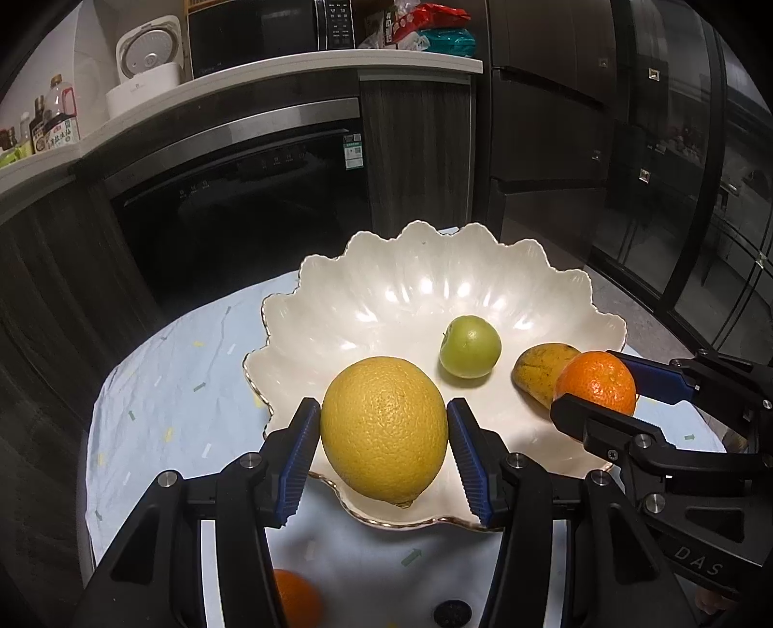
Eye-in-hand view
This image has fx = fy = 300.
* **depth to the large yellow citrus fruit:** 0.097 m
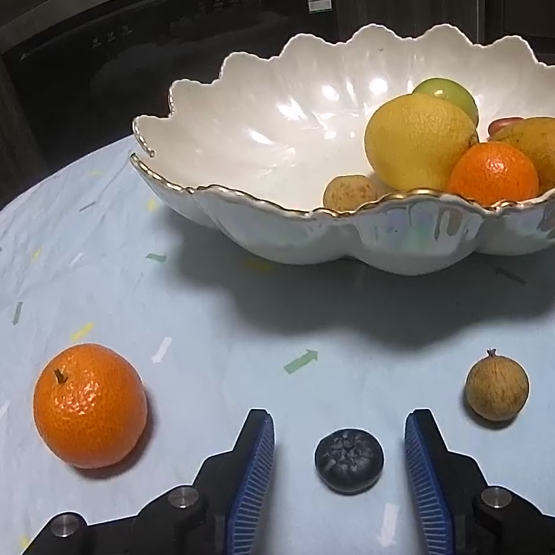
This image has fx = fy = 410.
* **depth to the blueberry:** 0.121 m
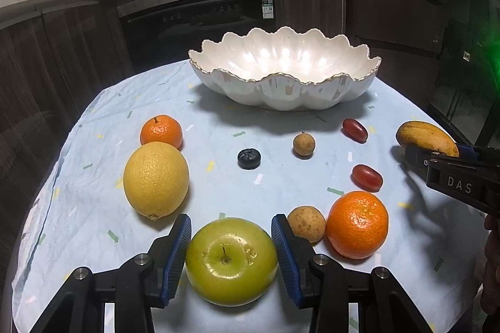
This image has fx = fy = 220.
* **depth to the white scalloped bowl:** 0.201 m
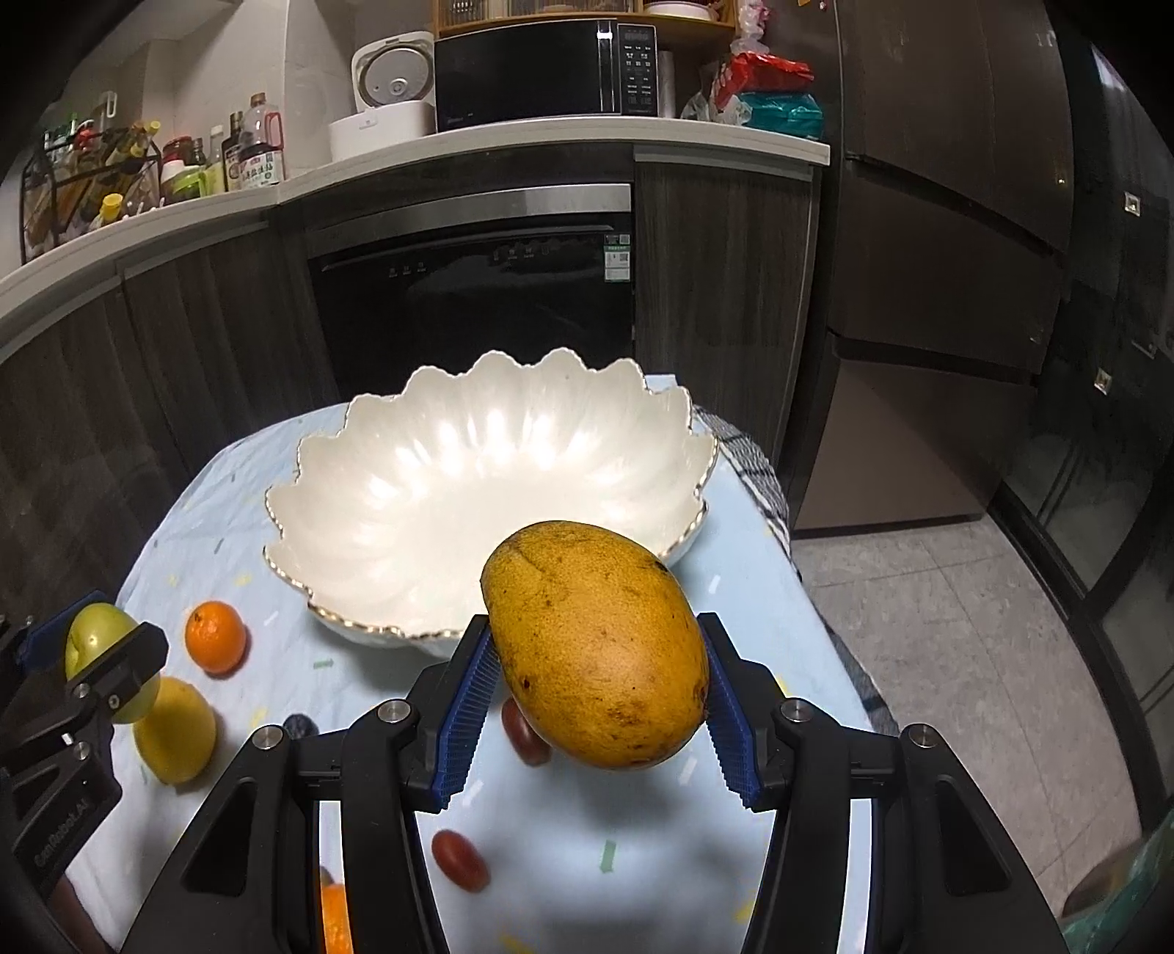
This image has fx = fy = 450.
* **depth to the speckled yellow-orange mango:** 0.089 m
